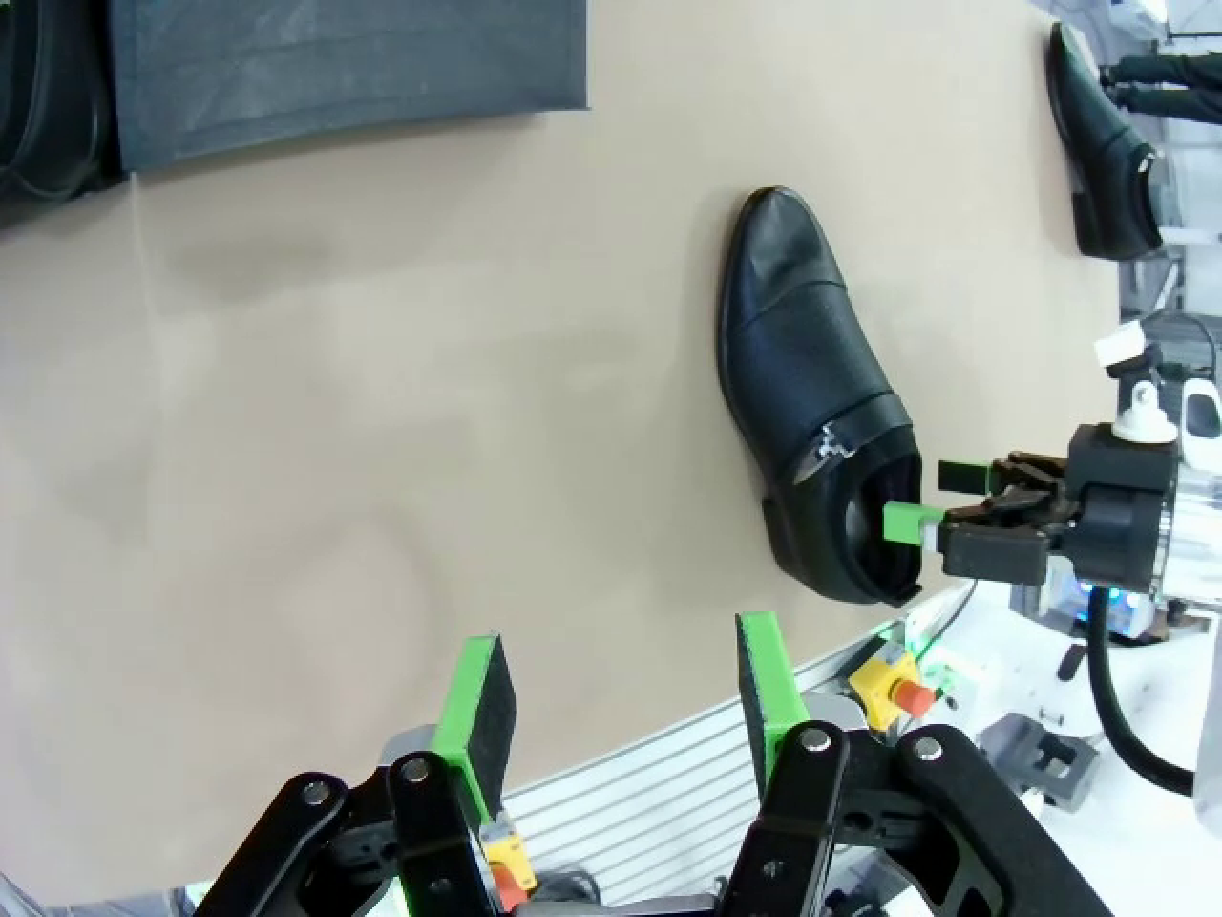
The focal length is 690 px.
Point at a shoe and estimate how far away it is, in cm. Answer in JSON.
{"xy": [821, 419], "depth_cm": 39.8}
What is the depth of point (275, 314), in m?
0.31
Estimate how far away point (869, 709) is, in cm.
72.8
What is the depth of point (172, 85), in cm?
21.1
